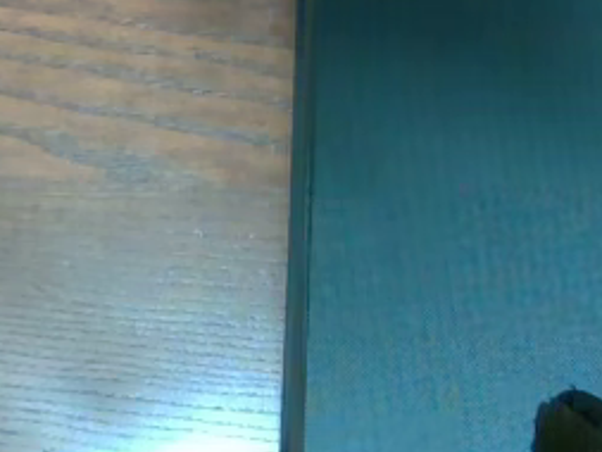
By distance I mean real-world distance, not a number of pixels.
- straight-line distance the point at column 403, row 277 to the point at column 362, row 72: 5 cm
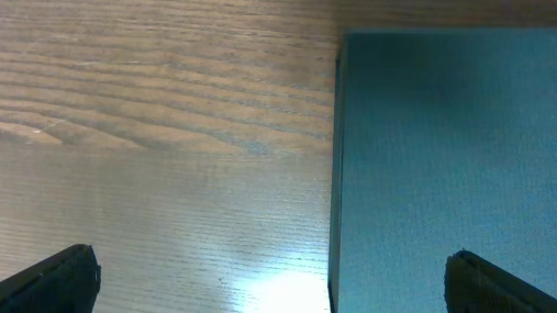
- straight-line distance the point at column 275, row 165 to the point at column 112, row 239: 15 cm
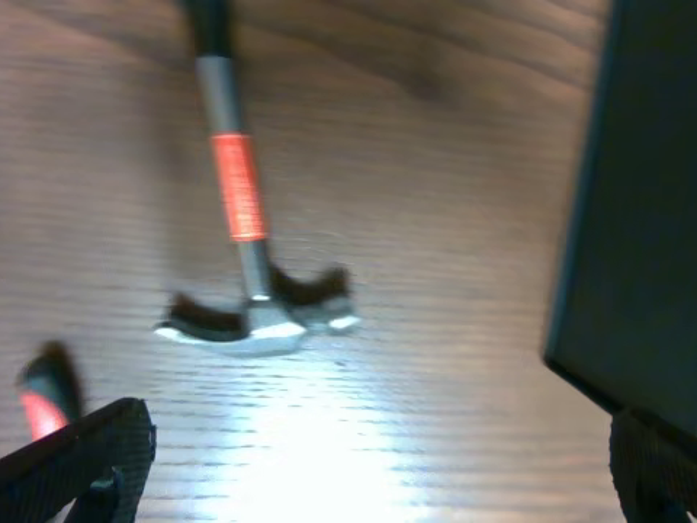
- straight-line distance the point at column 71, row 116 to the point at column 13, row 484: 13 cm
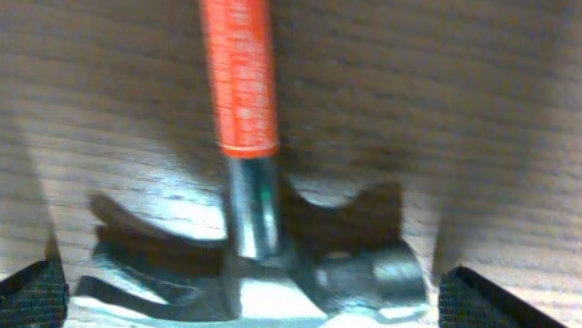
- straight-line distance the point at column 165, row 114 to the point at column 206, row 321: 4 cm
